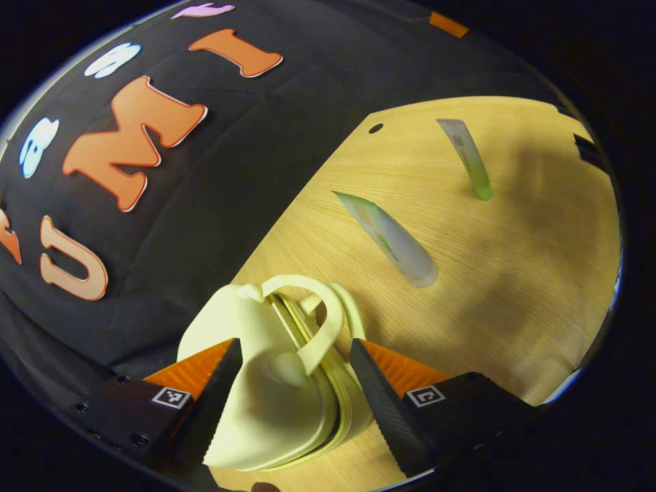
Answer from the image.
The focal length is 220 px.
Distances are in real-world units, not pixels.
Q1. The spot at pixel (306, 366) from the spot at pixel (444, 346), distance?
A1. 13.3 cm

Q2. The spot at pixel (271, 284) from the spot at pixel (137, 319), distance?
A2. 69.3 cm

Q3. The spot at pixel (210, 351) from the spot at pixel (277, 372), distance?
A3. 6.2 cm

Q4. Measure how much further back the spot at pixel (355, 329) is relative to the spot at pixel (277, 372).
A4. 4.9 cm

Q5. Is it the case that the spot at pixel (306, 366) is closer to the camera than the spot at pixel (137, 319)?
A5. yes

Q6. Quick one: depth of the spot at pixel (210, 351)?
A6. 10.4 cm

